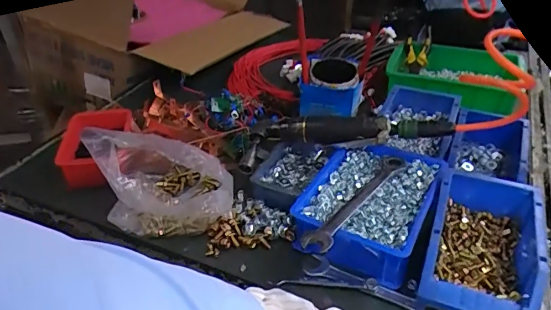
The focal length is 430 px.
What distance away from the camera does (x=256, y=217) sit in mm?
574

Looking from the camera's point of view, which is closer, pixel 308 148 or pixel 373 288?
pixel 373 288

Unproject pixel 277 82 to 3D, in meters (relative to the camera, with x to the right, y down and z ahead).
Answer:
(0.006, -0.161, 0.951)

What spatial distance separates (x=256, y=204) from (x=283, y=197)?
38mm

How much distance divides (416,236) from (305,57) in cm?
36.7

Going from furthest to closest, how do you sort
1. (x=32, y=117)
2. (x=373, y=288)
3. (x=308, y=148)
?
(x=32, y=117)
(x=308, y=148)
(x=373, y=288)

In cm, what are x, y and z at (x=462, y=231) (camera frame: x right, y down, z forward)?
(23.3, 9.6, 53.6)

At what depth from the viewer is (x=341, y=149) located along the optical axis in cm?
60.6

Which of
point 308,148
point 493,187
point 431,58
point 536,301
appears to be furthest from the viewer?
point 431,58

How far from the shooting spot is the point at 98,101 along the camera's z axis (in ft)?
2.983

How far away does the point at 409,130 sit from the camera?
0.584 meters

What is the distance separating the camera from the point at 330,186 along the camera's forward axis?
569mm

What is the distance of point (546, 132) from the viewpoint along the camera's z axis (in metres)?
0.770

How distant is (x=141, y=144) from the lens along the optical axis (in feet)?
1.904

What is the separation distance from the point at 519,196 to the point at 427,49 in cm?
42.5

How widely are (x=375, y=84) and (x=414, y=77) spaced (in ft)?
0.406

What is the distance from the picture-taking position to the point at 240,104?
2.293 ft

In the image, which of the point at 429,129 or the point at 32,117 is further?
the point at 32,117

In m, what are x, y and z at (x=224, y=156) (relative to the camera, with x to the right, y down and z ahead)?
(-0.082, 0.003, 0.697)

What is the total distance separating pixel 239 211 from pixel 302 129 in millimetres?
148

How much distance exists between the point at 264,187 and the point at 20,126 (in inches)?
40.00

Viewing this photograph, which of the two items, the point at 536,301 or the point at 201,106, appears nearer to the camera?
the point at 536,301

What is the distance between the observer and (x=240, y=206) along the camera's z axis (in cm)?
59.3
